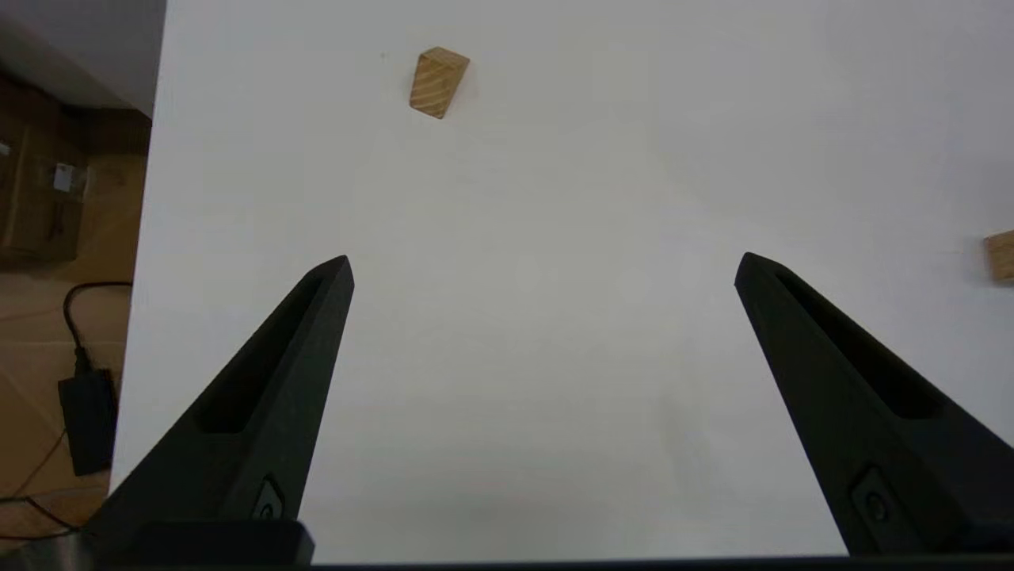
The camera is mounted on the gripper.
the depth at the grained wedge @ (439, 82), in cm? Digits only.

32.5

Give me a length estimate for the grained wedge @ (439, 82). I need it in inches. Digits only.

1.7

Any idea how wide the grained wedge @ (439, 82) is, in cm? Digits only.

2.9

